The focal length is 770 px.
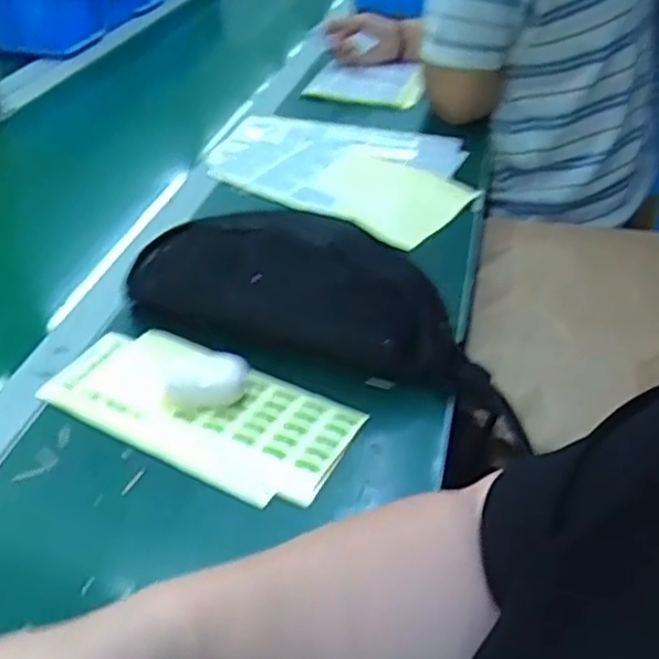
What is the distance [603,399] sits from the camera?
0.648 m

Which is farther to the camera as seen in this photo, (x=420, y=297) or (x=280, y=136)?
(x=280, y=136)

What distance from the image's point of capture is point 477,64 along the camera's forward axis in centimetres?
96.0

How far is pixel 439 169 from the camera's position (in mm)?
955

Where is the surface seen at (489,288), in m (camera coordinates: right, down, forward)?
(0.160, -0.041, 0.770)

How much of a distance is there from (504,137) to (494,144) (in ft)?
0.051

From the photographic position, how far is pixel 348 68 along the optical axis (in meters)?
1.189

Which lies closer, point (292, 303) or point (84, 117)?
point (292, 303)

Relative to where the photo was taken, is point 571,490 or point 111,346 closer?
point 571,490

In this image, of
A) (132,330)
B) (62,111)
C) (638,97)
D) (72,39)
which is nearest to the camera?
(132,330)

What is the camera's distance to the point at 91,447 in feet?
1.838

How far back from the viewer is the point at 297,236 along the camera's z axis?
585mm

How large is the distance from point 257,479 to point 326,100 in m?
0.716

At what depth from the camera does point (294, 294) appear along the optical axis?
60.1 centimetres

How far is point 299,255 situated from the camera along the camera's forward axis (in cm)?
58.5

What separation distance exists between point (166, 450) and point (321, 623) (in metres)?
0.227

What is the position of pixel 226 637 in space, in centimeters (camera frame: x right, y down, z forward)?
(-4.6, 13.8, 35.0)

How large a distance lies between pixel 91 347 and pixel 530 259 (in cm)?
46.0

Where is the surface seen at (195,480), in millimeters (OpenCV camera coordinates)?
(-92, 104, 536)

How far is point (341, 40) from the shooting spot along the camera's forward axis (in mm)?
1169

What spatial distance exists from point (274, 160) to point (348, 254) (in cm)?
38.0

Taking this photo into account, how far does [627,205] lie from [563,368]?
0.520 meters

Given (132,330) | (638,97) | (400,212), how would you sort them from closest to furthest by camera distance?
(132,330)
(400,212)
(638,97)
